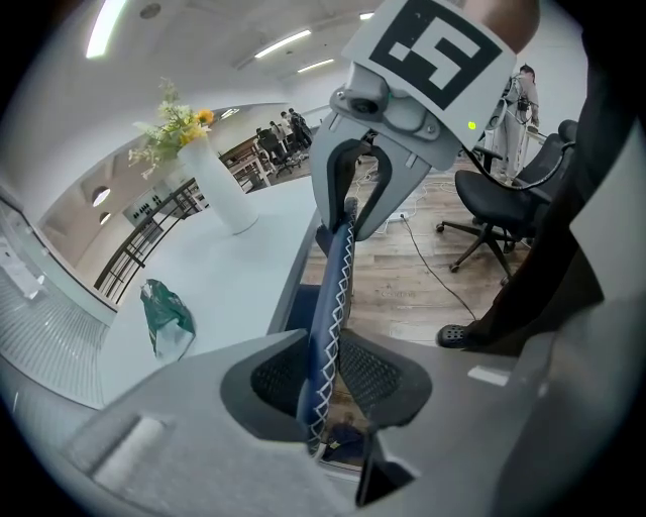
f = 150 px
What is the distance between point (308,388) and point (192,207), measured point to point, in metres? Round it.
3.54 m.
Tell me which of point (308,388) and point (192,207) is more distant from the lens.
Point (192,207).
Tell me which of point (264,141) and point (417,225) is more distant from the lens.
Point (264,141).
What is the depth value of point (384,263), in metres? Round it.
1.08 m.
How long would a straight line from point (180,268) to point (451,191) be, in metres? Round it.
2.26 m.
